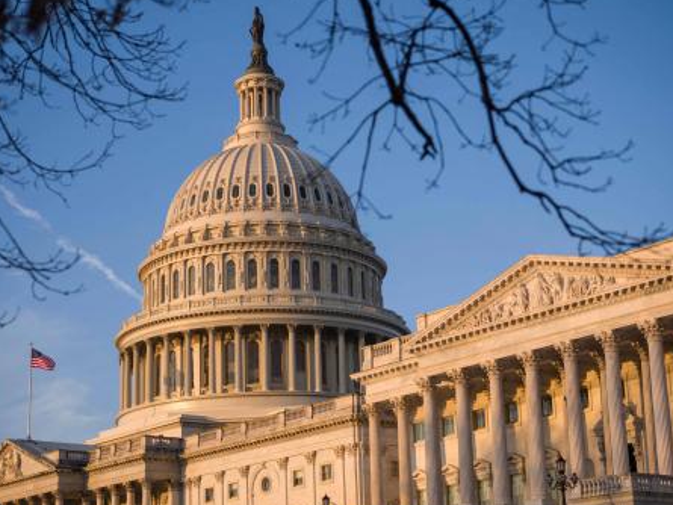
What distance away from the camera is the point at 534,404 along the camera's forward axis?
7000 centimetres

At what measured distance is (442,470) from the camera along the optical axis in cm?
7959

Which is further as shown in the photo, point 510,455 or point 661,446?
point 510,455

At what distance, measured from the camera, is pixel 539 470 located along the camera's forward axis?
228ft

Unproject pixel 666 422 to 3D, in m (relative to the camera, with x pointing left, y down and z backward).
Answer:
(-14.95, 7.72, -63.36)

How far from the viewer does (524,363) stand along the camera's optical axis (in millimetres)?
70866

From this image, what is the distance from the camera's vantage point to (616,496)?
59432 millimetres

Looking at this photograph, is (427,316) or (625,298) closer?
(625,298)

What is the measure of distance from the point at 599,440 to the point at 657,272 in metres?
11.1

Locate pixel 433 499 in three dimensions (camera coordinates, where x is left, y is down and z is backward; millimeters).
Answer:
(-5294, 13525, -76411)

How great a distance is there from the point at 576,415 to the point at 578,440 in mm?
1238

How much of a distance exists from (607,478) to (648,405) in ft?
30.8

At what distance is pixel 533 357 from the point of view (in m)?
70.3

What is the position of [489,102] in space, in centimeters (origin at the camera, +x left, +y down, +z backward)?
(-142, -140, -1295)

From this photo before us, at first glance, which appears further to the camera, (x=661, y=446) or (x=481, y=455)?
(x=481, y=455)

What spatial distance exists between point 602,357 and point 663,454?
841 centimetres

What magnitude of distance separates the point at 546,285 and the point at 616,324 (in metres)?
5.04

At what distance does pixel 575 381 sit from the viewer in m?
67.6

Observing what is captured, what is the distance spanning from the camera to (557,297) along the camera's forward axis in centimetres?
6922

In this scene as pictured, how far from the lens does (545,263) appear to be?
69.7 metres

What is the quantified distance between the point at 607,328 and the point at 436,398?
1461cm
